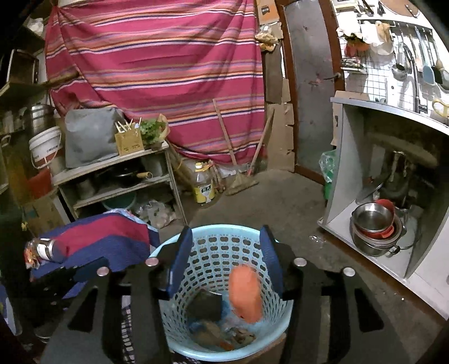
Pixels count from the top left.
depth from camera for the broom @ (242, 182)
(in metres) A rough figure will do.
Maybe 1.49 m.
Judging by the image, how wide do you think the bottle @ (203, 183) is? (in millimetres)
It measures about 140 mm.
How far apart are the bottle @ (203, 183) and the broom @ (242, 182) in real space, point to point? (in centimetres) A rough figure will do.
Somewhere around 39 cm.
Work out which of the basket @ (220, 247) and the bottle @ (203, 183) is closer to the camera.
Pretty sure it's the basket.
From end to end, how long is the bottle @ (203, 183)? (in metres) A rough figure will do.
About 0.31 m.
